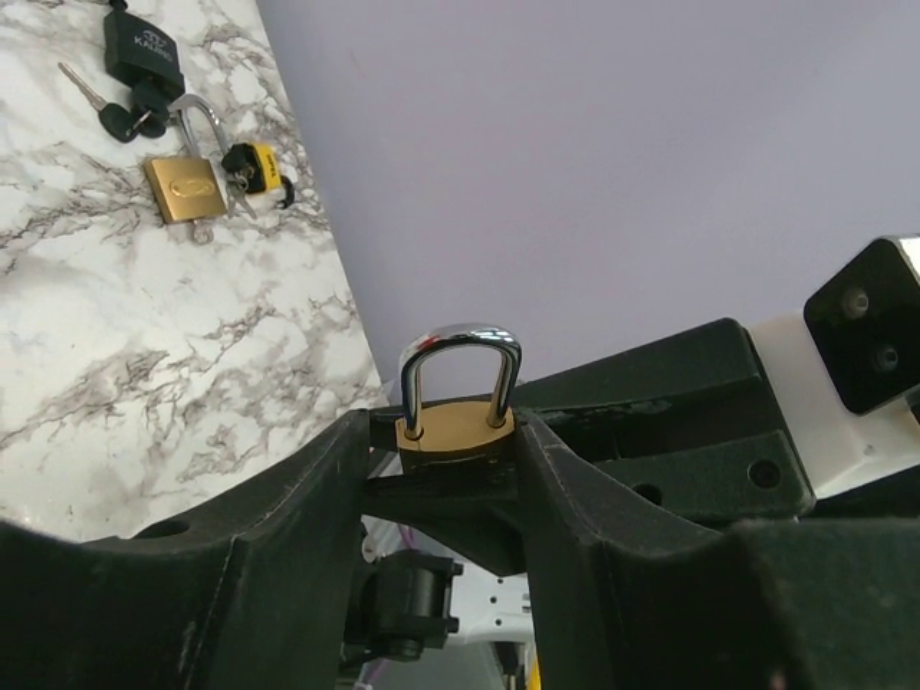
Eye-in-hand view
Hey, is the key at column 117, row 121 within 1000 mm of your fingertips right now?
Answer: Yes
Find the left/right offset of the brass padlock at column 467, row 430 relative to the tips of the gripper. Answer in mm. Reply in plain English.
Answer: With respect to the gripper tips, the lateral displacement of the brass padlock at column 467, row 430 is 7 mm right.
